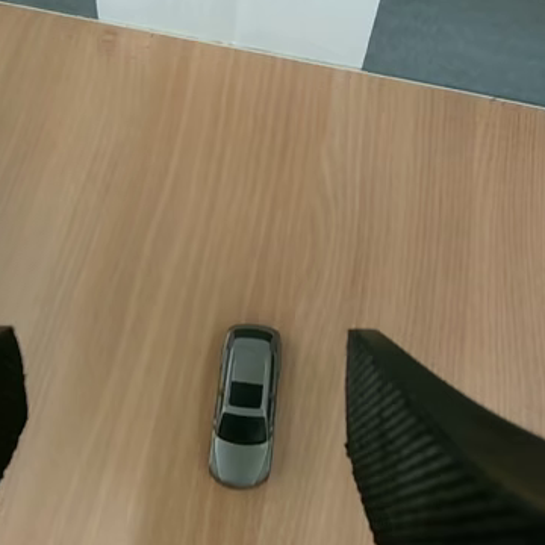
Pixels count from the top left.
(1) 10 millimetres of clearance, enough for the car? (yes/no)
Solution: No
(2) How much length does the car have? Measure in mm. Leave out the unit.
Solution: 66
